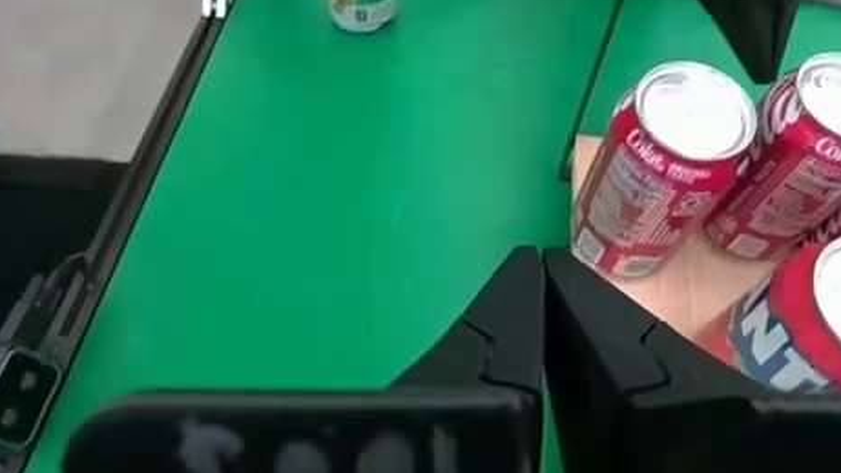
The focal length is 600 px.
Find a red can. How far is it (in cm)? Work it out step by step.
Location: (670, 168)
Edge pixels: (603, 143), (717, 200)
Apparent size = √((717 − 603)² + (200 − 143)²) = 127 px
Actual size ≈ 5.8 cm
Depth = focal length × actual size / apparent size = 600 × 5.8 / 127 = 27.4 cm
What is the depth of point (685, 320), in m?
0.338
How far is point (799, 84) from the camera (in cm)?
28.0
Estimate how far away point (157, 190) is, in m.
0.402
